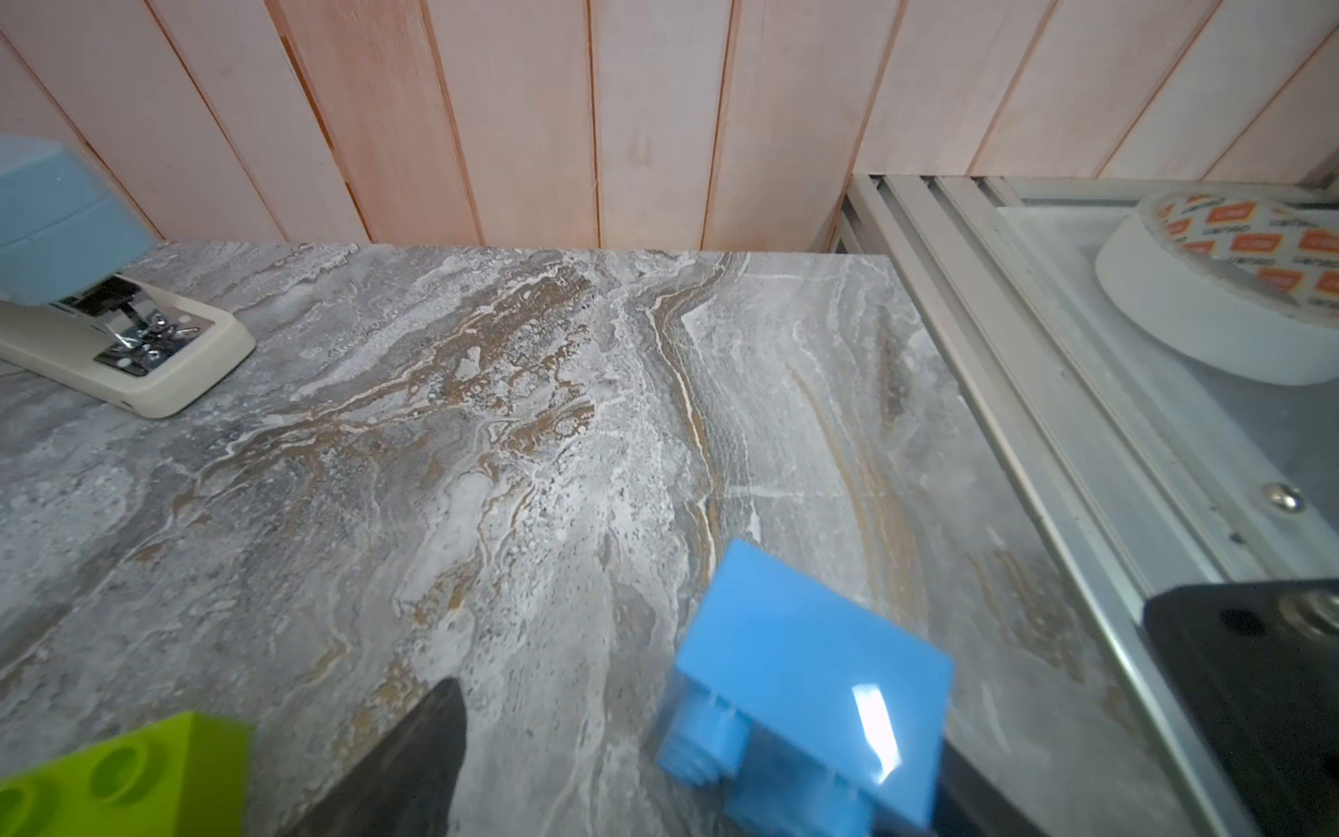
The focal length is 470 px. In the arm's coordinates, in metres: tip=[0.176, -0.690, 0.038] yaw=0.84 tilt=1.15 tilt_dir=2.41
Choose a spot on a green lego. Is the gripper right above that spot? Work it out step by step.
Green lego: pixel (155, 782)
Where the gripper would land: (651, 723)
Gap right in the picture ≈ -0.089 m
Gap up in the picture ≈ -0.011 m
Picture right, in the arm's axes = (cos(yaw), sin(yaw)) = (cos(0.84), sin(0.84)) = (0.667, 0.745)
Picture up, in the arm's axes = (-sin(yaw), cos(yaw)) = (-0.745, 0.667)
Move = gap right · picture right + gap up · picture up = -0.089 · (0.667, 0.745) + (-0.011) · (-0.745, 0.667) = (-0.051, -0.074) m
Goal = tip + move = (0.176, -0.690) + (-0.051, -0.074) = (0.125, -0.764) m
Length of the move = √((-0.051)² + (-0.074)²) = 0.090 m
Lined up (within 0.02 m)? 0.090 ≥ 0.02, so no
